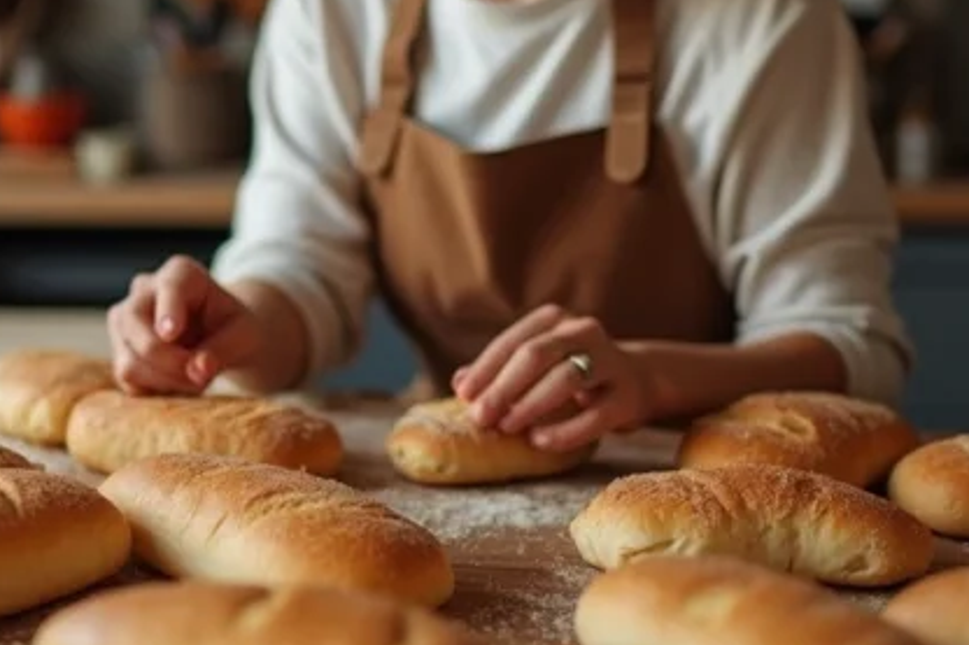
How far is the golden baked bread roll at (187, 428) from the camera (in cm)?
141.9
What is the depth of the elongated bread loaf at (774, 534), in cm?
116.0
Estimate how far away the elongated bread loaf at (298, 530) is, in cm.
112.7
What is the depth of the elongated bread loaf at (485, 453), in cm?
141.4
